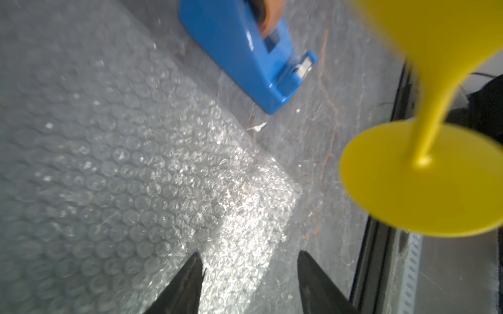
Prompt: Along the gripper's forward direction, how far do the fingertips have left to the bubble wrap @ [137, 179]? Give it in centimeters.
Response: 3.9 cm

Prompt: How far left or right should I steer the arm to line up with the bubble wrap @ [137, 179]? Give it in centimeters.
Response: 7.7 cm to the left

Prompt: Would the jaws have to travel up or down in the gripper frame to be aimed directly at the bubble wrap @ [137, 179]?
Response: up

